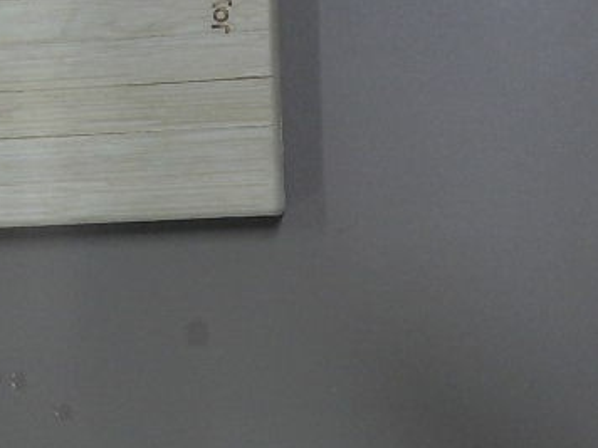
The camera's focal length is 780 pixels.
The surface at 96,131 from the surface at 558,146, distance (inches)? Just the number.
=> 8.5
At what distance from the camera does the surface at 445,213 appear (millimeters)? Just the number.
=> 361
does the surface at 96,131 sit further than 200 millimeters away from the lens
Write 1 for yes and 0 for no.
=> 1
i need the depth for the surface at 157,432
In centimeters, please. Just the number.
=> 38.6
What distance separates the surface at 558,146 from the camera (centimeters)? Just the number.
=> 35.1
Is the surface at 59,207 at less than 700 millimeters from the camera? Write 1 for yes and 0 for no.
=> 1
